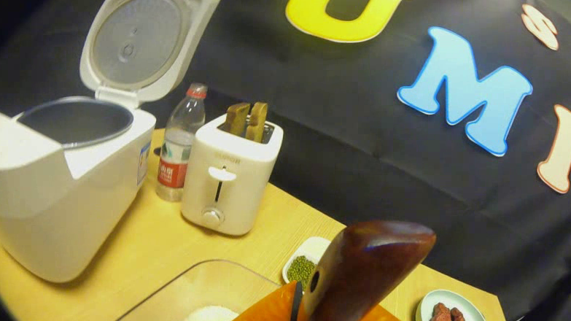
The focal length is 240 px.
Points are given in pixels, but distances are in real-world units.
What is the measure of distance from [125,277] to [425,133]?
2.105 feet

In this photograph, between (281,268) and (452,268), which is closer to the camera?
(281,268)

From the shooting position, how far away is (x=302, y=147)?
58.9cm

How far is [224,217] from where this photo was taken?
1.020 ft

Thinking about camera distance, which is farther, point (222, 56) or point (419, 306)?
point (222, 56)

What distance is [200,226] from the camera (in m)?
0.33

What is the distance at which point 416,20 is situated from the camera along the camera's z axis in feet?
1.44

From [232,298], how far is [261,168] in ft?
0.60

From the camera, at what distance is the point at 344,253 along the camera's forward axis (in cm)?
5.6

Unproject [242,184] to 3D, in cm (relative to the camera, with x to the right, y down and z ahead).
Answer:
(-5.5, 3.3, 29.5)

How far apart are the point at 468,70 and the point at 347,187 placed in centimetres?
48.8

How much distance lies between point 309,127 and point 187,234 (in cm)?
40.1

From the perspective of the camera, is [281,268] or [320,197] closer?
[281,268]

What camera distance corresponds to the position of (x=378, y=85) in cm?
50.7

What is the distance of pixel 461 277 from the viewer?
0.46m

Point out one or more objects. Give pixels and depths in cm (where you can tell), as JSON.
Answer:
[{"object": "water bottle", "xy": [179, 144]}, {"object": "white toaster", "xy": [227, 173], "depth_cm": 28.6}, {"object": "wooden spoon", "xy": [355, 283], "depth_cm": 5.3}]

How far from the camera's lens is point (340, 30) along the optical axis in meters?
0.50

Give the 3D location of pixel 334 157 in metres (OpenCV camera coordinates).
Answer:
(0.119, -0.010, 0.568)
